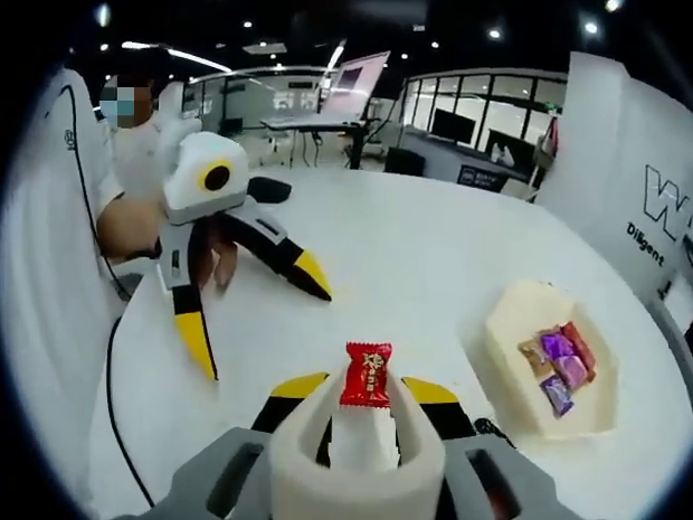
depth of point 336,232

330 millimetres

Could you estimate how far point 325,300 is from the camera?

222 millimetres

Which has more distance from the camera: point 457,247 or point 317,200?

point 317,200

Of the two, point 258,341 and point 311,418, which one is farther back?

point 258,341

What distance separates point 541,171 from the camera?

1736 millimetres

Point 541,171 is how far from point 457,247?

2526 millimetres

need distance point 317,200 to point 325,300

241 millimetres

